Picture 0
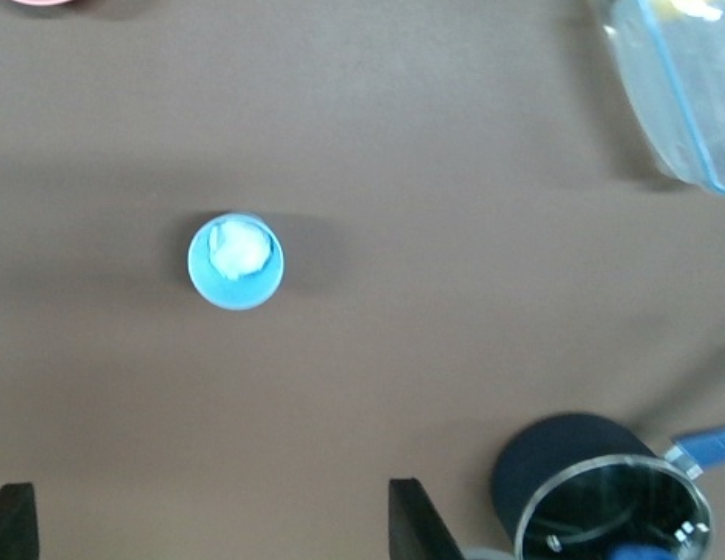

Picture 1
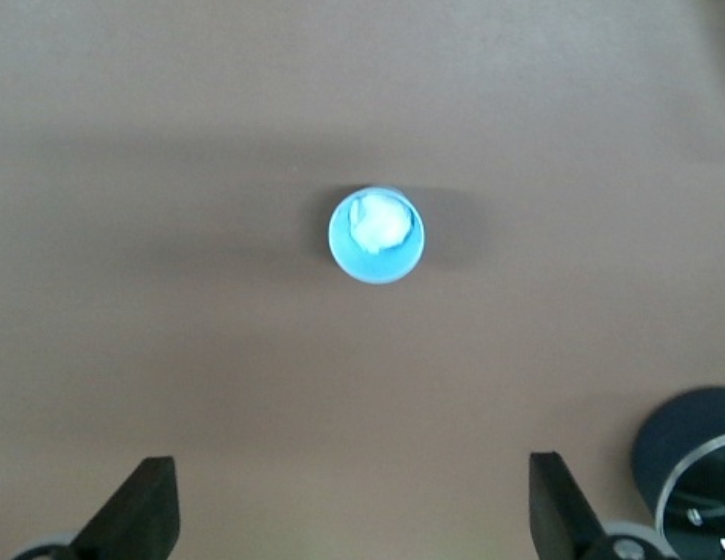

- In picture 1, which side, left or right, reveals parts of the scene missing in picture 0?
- Left
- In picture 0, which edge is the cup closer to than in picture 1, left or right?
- Left
